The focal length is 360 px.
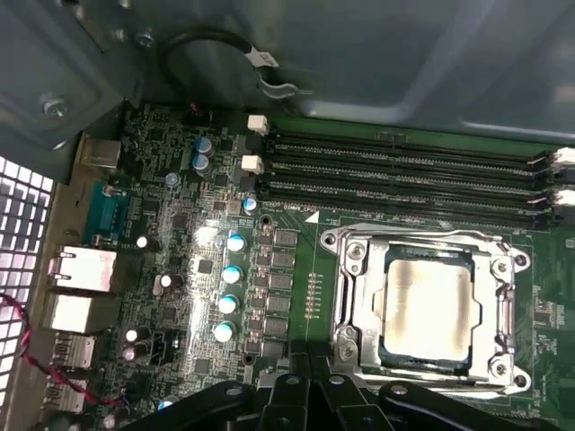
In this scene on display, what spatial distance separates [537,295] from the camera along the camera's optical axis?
17.3 cm

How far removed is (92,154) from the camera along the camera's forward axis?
159mm

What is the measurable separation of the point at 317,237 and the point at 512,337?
0.336 feet

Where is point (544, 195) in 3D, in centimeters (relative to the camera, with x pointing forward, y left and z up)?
(17.1, -12.6, 1.2)

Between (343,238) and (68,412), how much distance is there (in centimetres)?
14.6

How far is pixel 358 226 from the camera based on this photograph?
0.178 metres

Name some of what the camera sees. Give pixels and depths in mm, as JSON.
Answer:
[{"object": "cpu", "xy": [429, 303], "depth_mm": 165}]

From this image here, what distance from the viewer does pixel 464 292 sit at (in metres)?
0.166

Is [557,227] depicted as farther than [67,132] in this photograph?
Yes

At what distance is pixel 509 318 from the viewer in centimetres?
16.7

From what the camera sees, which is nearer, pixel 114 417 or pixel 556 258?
pixel 114 417

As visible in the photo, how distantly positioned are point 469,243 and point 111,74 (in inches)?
6.81

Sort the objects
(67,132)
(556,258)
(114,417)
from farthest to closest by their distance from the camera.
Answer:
(556,258) > (114,417) > (67,132)

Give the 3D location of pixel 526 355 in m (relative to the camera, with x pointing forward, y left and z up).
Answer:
(0.168, -0.115, -0.064)

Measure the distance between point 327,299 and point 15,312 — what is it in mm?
129

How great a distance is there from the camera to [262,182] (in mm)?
170

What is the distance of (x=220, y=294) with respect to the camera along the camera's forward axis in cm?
17.4

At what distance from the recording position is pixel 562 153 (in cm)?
16.8
